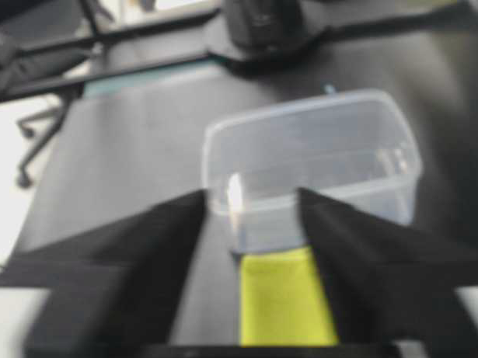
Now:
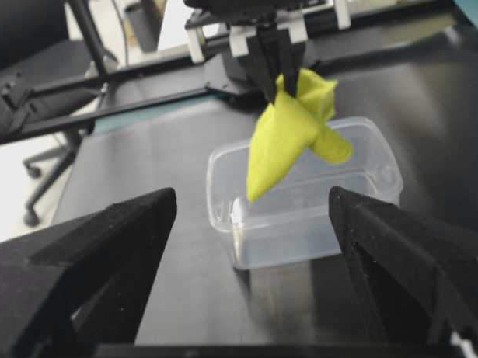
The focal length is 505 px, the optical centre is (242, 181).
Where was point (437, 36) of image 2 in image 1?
[460, 3]
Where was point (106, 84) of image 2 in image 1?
[99, 44]
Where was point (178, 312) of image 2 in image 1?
hidden
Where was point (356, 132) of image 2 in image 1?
[369, 106]
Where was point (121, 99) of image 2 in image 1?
[115, 61]
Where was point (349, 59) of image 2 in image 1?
[362, 25]
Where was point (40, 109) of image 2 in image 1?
[29, 69]
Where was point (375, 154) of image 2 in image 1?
[390, 132]
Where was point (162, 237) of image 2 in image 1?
on the gripper
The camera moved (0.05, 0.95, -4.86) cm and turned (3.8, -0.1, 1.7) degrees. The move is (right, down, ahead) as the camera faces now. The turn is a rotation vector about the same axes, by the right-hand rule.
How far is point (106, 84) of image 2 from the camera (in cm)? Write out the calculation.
In image 1: (99, 44)
Lens distortion: small
With the camera's turn undone = (99, 44) rotated by (-3.8, 0.1, -1.7) degrees = (99, 84)
Shift in x = 99 - 106 = -7 px, too small to triangulate
Depth: about 92.3 cm
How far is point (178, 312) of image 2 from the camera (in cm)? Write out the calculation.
In image 1: hidden, so can't triangulate
Depth: about 52.0 cm
